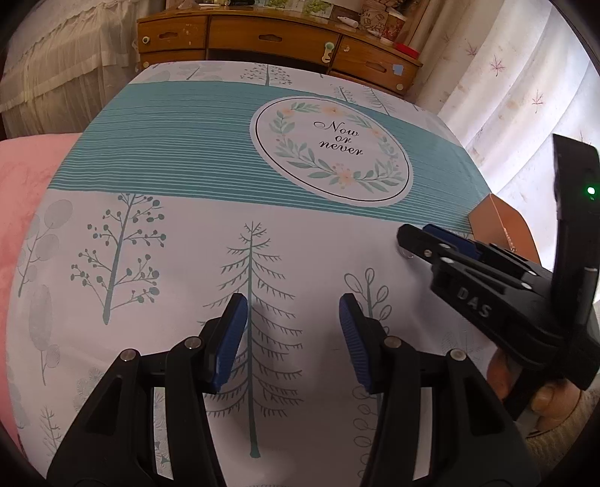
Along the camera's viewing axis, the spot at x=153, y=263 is 13.7 cm out.
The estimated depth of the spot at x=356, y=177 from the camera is 22.4 cm.
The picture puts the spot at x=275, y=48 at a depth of 66.2 cm.
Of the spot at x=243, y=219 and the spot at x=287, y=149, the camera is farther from the spot at x=287, y=149.
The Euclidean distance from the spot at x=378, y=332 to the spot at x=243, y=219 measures 12.4 cm.
